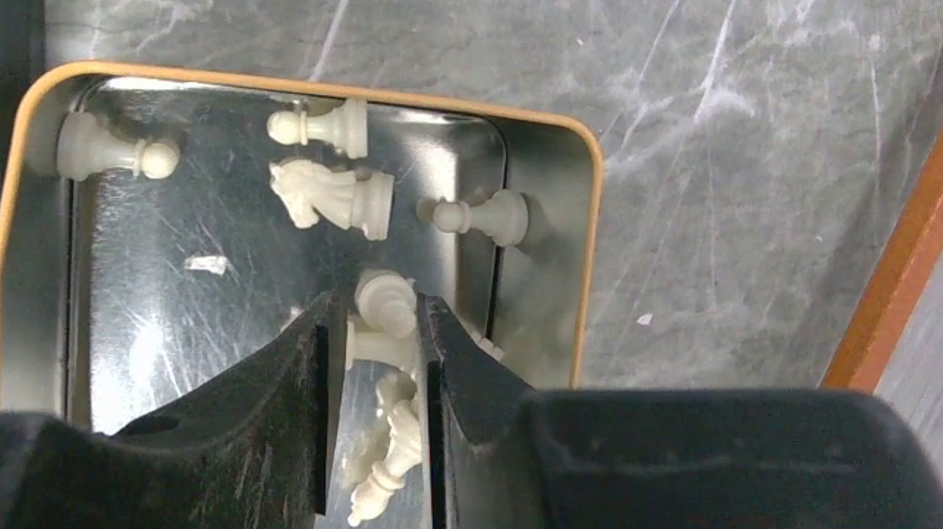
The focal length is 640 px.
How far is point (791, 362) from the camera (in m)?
0.234
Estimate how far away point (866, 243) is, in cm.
23.5
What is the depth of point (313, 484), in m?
0.114
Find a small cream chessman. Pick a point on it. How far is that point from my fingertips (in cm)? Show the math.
Where the fingertips would meet: at (379, 311), depth ≈ 14.9 cm
Small cream chessman: at (317, 191), depth ≈ 16.3 cm
Ahead = object depth − fingertip depth = 16.3 − 14.9 = 1.4 cm
Right of the fingertips ≈ -1.7 cm
Down from the fingertips ≈ -2.9 cm
Straight-line distance = √(ahead² + right² + down²) = √(1.4² + (-1.7)² + (-2.9)²) = 3.6 cm
